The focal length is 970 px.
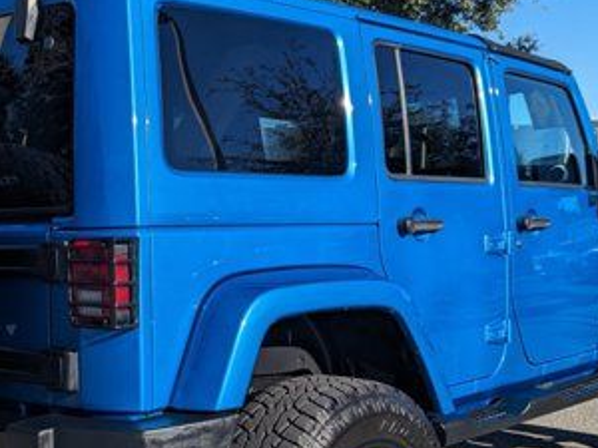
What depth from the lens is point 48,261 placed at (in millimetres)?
2619

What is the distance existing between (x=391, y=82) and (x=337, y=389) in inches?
48.9

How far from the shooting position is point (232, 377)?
256 cm

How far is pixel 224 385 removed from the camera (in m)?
2.54

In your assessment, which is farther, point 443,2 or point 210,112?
point 443,2

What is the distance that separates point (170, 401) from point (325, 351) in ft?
2.59

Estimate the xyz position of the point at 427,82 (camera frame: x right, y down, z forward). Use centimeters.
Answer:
(48, -53, 372)

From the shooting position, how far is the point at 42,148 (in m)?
2.78

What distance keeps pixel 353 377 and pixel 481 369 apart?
0.78 metres

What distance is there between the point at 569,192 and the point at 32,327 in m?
2.67

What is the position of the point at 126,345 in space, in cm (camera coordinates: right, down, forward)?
(-46, 32, 252)

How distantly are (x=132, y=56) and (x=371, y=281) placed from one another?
1.01 meters

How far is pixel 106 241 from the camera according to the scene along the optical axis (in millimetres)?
2512

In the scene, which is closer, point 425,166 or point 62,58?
point 62,58

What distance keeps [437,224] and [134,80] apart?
132 centimetres

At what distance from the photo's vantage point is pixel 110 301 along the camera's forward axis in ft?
8.18

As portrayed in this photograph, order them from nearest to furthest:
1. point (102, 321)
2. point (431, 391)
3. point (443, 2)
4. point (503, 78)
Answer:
1. point (102, 321)
2. point (431, 391)
3. point (503, 78)
4. point (443, 2)

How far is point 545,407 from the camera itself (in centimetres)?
395

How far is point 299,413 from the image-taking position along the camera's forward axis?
2661 millimetres

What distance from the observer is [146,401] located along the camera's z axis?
2536 mm

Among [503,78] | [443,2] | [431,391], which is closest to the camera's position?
[431,391]

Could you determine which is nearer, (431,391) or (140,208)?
(140,208)

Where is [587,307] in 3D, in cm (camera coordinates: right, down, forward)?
(132, 39, 455)
